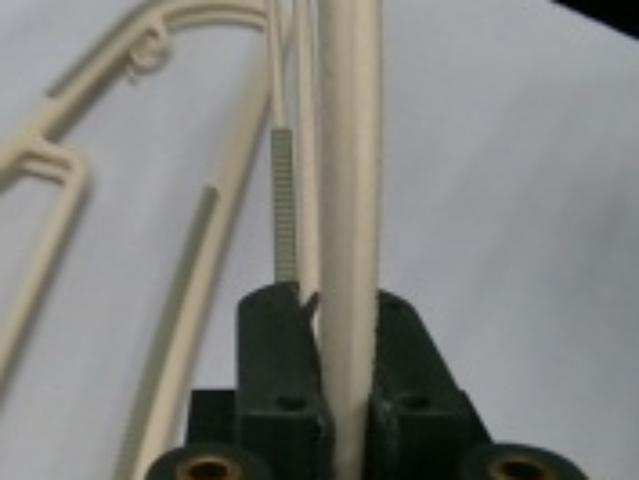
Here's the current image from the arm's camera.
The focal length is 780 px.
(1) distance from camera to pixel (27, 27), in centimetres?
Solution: 34.0
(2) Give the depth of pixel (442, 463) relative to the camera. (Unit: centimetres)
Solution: 7.7
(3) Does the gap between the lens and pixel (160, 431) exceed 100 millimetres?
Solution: Yes
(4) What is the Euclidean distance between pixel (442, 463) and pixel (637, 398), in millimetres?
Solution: 236
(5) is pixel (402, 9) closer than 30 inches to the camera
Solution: Yes
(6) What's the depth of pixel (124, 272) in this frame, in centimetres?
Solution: 27.0
